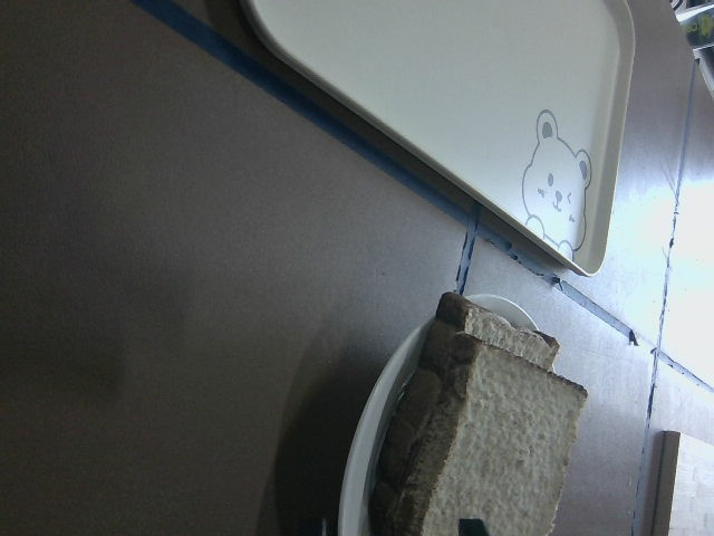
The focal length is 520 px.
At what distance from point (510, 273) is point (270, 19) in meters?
0.235

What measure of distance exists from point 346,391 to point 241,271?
0.283 ft

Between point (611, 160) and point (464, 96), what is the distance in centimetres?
22.3

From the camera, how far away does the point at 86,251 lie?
18.3 cm

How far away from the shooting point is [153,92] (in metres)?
0.198

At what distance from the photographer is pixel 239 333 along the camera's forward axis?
0.734 ft

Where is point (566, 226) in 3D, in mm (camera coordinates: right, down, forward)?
(172, -37, 429)

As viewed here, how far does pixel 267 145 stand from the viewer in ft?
0.763

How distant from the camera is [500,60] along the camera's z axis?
1.178 ft

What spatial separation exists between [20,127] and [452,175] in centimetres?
21.4

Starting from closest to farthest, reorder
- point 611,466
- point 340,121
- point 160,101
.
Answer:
point 160,101 < point 340,121 < point 611,466

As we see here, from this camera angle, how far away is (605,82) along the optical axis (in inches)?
18.86

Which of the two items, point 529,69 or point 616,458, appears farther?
point 616,458

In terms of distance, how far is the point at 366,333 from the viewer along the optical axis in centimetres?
27.5

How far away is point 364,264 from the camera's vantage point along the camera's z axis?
0.273 m

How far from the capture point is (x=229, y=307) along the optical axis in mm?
220

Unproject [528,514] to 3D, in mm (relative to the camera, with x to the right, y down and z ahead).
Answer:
(87, 124, 264)

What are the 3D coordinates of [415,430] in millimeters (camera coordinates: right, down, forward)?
(27, 75, 245)

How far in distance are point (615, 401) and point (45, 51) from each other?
52.9 cm

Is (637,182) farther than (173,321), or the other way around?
(637,182)

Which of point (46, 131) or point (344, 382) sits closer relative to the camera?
point (46, 131)

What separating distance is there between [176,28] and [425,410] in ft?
0.644

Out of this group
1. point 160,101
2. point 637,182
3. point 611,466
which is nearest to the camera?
point 160,101
